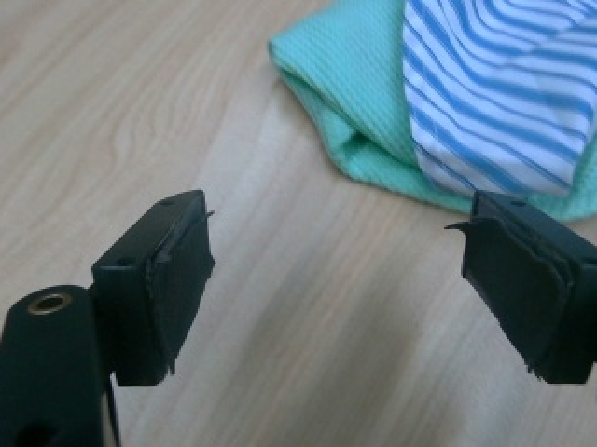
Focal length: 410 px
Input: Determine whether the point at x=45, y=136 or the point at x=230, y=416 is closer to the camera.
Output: point at x=230, y=416
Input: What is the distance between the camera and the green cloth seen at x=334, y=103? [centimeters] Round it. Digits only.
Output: 14
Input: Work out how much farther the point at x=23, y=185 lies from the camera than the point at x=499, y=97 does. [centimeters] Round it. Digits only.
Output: 2
